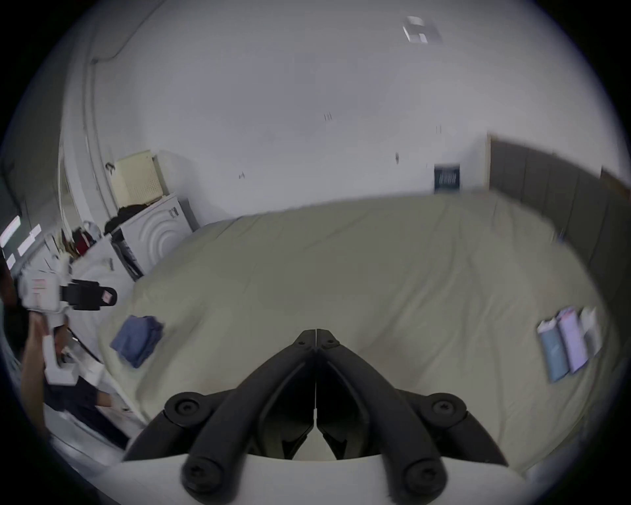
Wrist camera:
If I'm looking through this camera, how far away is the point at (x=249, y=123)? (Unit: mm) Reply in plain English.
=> As far as I can tell, the point at (x=249, y=123) is 921 millimeters from the camera.
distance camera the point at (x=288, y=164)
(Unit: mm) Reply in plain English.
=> The point at (x=288, y=164) has a depth from the camera of 1040 millimeters.
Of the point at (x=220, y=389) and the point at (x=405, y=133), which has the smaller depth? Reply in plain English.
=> Looking at the point at (x=220, y=389) and the point at (x=405, y=133), what sits nearer the lens is the point at (x=220, y=389).
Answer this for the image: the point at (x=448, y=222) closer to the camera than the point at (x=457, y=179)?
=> yes
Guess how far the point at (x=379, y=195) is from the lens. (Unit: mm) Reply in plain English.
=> The point at (x=379, y=195) lies at roughly 1037 millimeters from the camera.
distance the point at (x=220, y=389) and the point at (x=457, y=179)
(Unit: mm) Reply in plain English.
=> The real-world distance between the point at (x=220, y=389) and the point at (x=457, y=179) is approximately 1385 millimeters.
